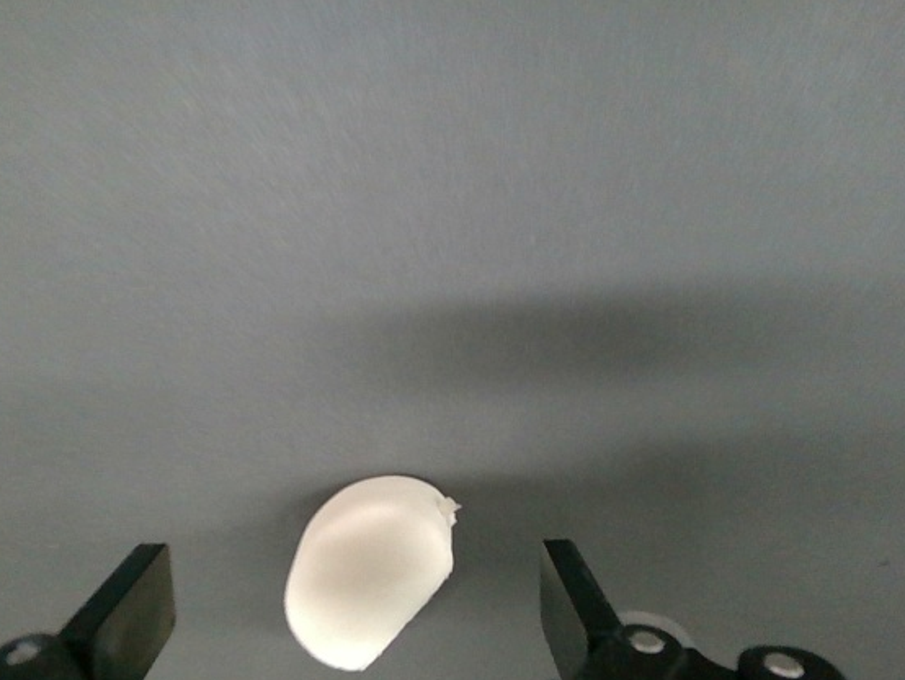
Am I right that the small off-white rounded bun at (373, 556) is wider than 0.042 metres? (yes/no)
Yes
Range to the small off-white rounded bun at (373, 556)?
About 8.1 inches
